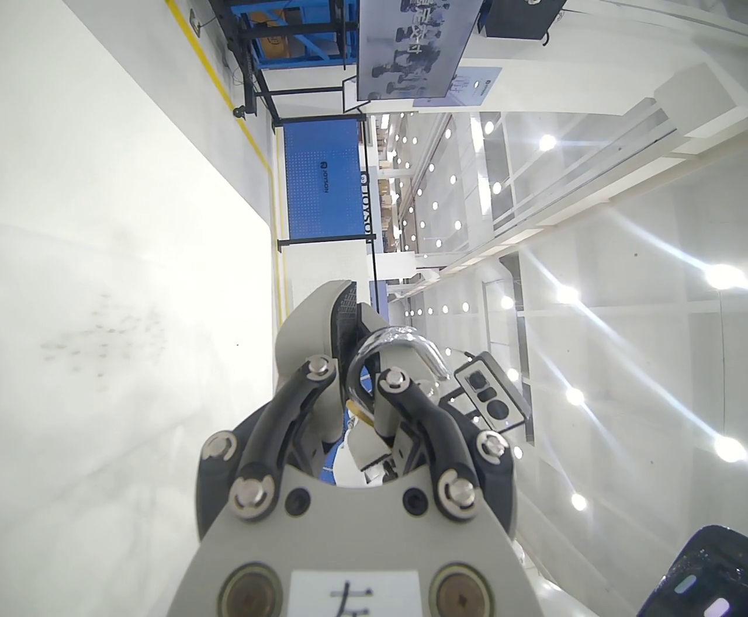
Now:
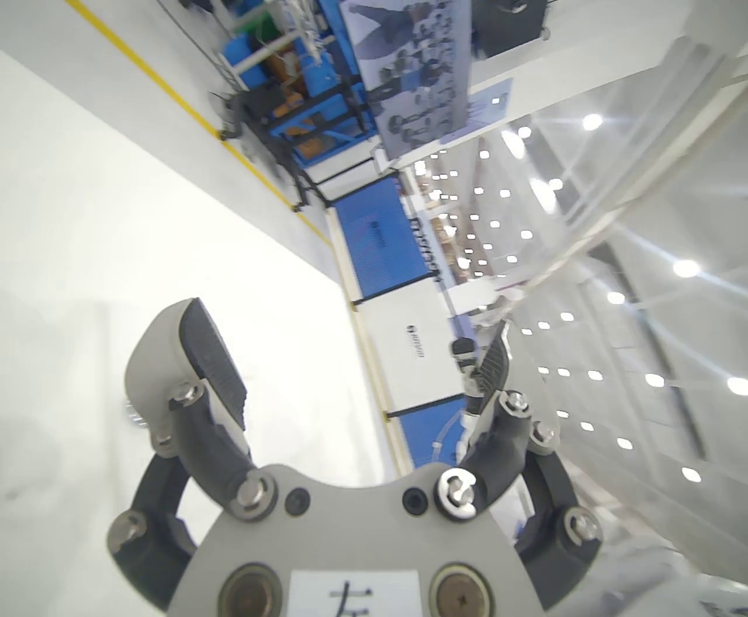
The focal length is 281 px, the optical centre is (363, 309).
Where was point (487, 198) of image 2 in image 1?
[435, 178]
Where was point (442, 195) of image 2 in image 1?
[396, 158]
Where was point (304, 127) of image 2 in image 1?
[273, 18]
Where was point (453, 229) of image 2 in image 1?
[396, 196]
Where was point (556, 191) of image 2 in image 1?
[494, 195]
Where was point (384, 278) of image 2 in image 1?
[317, 225]
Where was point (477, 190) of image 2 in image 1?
[430, 167]
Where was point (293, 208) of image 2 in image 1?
[235, 111]
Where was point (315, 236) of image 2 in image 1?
[254, 154]
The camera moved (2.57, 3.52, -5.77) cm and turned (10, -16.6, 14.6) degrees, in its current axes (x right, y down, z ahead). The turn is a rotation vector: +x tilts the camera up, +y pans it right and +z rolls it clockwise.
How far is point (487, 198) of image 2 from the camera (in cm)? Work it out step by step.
Match in image 1: (435, 178)
Lens distortion: small
Without the rotation = (435, 178) rotated by (-10, 16.6, -14.6) degrees = (489, 199)
Shift in x = 489 − 487 = 2 px, too small to triangulate
Estimated depth ≈ 709.4 cm
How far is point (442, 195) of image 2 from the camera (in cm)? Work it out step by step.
Match in image 1: (396, 158)
Lens distortion: small
Without the rotation = (396, 158) rotated by (-10, 16.6, -14.6) degrees = (443, 196)
Shift in x = 443 − 442 = 1 px, too small to triangulate
Estimated depth ≈ 725.7 cm
